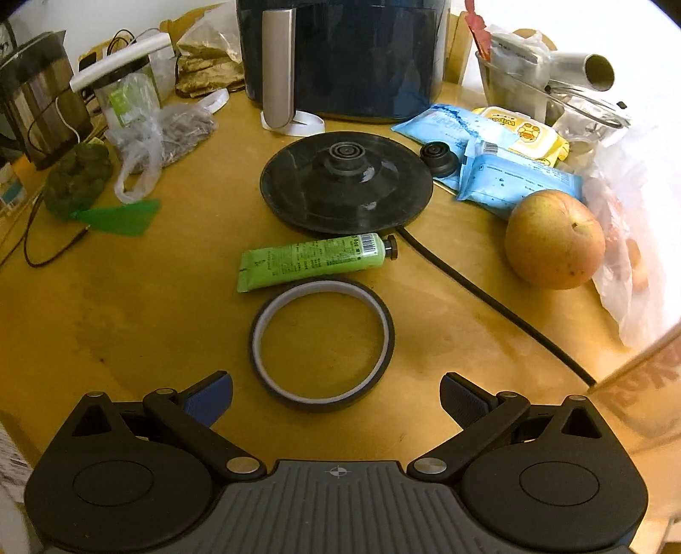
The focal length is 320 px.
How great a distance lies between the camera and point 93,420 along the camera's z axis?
62 millimetres

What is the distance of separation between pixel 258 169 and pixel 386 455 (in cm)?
23.3

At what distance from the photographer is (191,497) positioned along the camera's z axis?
0.042 m

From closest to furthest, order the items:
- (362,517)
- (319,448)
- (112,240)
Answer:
(362,517), (319,448), (112,240)

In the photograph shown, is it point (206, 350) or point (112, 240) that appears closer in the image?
point (206, 350)

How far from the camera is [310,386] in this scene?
0.147 m

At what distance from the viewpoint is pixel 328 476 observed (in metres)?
0.053

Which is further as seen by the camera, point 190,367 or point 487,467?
point 190,367

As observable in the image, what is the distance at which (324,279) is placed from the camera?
0.576 ft

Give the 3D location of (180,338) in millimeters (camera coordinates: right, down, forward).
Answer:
(-98, 25, 167)

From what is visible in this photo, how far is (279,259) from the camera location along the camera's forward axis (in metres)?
0.181

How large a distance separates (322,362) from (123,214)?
24.9cm

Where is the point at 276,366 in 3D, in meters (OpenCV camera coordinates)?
(-0.036, 0.035, 0.154)

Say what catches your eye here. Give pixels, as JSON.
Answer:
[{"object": "apple", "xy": [553, 241]}, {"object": "green tube", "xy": [315, 262]}, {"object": "tabletop", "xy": [150, 306]}, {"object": "tape ring", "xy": [321, 343]}]

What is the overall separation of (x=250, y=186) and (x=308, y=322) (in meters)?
0.133

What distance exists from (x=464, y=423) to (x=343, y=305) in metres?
0.094

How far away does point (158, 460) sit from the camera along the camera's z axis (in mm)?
50

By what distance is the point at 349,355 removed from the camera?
15.4 centimetres
